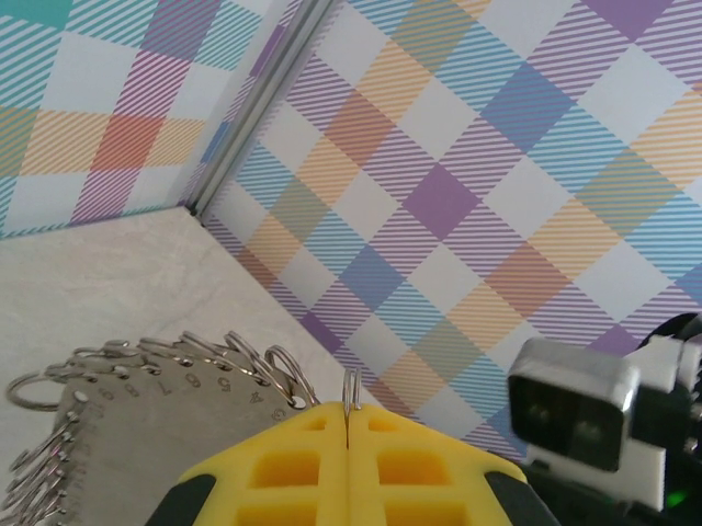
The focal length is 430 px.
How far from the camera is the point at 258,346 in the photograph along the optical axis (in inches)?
24.86

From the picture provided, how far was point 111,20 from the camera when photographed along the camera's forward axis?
1.412 ft

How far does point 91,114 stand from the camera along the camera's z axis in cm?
49.5

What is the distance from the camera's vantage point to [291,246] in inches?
31.08

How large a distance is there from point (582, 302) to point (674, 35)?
1.164 ft

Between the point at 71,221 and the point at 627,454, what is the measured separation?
2.199 feet

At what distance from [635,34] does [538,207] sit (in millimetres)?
237

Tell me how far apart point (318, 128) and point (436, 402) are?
51.3 cm

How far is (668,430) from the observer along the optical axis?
0.151 meters

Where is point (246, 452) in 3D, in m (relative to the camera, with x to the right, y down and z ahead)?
(-0.016, 0.031, 0.070)

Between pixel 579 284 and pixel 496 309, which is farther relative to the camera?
pixel 496 309

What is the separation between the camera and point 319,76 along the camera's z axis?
0.691 meters

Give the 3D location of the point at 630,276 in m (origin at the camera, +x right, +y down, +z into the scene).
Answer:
(0.400, 0.017, 0.598)

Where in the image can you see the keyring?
(31, 406)

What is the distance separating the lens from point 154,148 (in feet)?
2.056

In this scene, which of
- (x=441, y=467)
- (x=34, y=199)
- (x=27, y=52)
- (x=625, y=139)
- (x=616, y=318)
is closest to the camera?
(x=441, y=467)

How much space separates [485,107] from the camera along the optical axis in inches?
24.13

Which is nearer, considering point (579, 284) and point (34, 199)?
point (34, 199)
